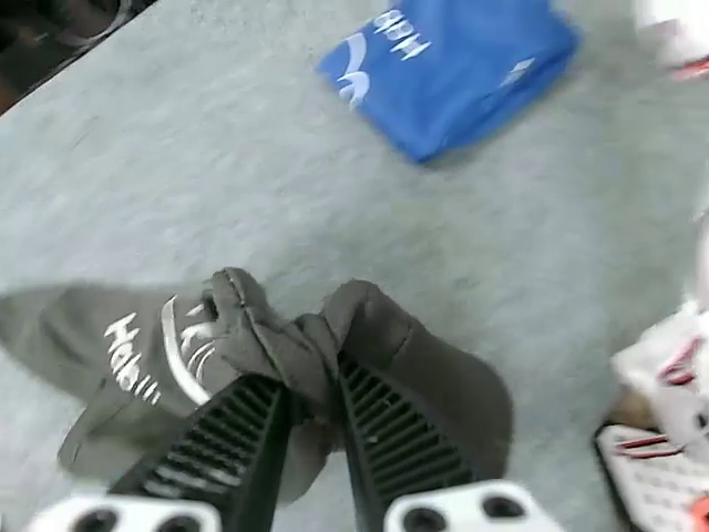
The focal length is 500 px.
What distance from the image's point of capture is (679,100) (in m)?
0.39

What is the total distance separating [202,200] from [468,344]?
232mm

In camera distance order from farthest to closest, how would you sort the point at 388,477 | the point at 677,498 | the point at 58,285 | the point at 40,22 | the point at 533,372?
the point at 40,22, the point at 58,285, the point at 533,372, the point at 677,498, the point at 388,477

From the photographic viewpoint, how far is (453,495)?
0.07 metres

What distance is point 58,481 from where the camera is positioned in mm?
332

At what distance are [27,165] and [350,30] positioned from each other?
0.31 metres

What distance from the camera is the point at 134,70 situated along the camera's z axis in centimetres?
46.5

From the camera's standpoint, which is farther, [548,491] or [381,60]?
[381,60]

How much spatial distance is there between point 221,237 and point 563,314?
25.2 cm

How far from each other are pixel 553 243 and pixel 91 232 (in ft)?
1.16

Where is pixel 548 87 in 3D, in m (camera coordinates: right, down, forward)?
(0.164, -0.140, 0.404)

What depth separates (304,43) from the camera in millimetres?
452

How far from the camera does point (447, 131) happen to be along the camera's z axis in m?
0.37

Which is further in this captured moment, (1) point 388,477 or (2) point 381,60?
(2) point 381,60

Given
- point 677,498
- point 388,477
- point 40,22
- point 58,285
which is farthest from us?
point 40,22

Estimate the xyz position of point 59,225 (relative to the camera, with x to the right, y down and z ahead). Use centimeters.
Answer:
(-23.0, -2.9, 41.1)

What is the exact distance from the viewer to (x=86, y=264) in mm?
394

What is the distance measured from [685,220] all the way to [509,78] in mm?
159

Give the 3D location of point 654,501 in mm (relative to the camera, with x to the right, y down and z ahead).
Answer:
(169, 130, 273)

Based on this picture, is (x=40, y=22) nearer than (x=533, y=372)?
No

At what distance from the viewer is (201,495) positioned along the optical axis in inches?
3.18

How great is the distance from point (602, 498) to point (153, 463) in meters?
0.29

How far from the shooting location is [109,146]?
17.13 inches
